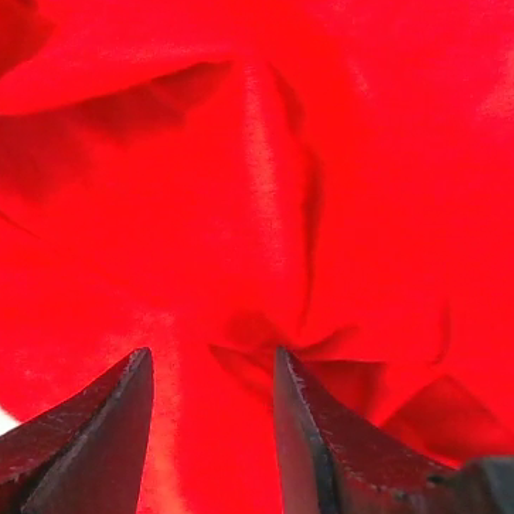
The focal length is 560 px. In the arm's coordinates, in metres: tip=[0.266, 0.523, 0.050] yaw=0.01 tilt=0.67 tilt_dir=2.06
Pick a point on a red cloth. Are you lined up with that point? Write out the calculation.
Red cloth: at (391, 167)
Spot straight below the gripper: (227, 346)
Offset right in the picture ≈ 0.042 m
Offset up in the picture ≈ 0.051 m
Picture right, in the arm's axes = (cos(yaw), sin(yaw)) = (cos(0.01), sin(0.01)) = (1.000, 0.010)
Picture up, in the arm's axes = (-sin(yaw), cos(yaw)) = (-0.010, 1.000)
Move = offset right × picture right + offset up × picture up = 0.042 × (1.000, 0.010) + 0.051 × (-0.010, 1.000) = (0.041, 0.051) m
Goal = tip + move = (0.266, 0.523) + (0.041, 0.051) = (0.307, 0.574) m
Length of the move = √(0.041² + 0.051²) = 0.065 m
Lined up (within 0.02 m)? 0.065 ≥ 0.02, so no
